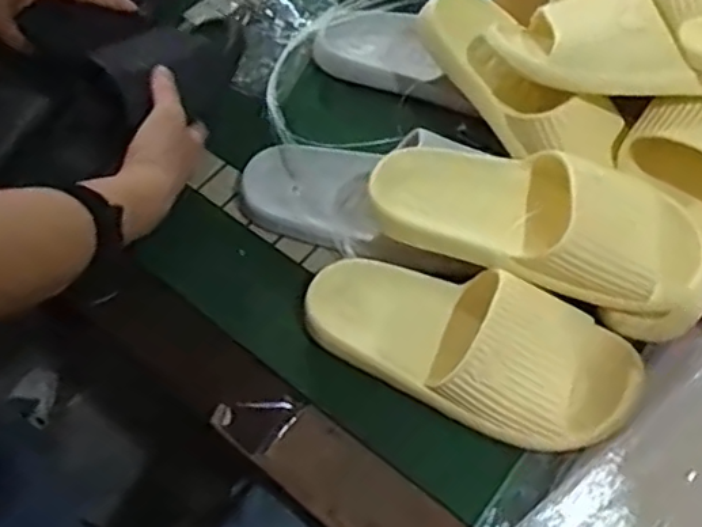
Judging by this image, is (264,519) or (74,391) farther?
(74,391)

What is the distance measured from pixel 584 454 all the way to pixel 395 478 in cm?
13.1

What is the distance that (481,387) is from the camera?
519mm

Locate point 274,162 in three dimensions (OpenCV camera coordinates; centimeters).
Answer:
(-6.6, -8.8, 67.5)

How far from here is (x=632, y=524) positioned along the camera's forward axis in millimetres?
490

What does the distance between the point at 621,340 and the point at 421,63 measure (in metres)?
0.34

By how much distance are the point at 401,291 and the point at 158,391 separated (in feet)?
2.53

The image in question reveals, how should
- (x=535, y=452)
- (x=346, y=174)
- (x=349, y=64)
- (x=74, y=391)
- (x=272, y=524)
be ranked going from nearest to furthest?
(x=535, y=452) < (x=272, y=524) < (x=346, y=174) < (x=349, y=64) < (x=74, y=391)

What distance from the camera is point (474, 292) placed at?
22.24 inches

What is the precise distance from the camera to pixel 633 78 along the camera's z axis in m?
0.58

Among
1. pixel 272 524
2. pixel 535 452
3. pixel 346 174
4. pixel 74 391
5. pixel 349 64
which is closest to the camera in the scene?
pixel 535 452

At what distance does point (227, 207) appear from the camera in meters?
0.67

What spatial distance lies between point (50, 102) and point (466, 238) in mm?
385

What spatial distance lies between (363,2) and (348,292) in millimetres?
328

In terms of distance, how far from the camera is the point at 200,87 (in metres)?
0.62

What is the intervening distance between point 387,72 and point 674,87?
0.25 m

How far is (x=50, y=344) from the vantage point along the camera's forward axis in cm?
111.4

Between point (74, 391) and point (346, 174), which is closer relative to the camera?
point (346, 174)

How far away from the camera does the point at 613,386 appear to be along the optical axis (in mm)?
531

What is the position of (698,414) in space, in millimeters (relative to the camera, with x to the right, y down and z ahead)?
(234, 102, 509)

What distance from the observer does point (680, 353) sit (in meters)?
0.55

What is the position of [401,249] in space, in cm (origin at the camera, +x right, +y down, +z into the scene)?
(3.9, -1.1, 60.1)

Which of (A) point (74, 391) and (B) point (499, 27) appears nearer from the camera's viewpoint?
(B) point (499, 27)
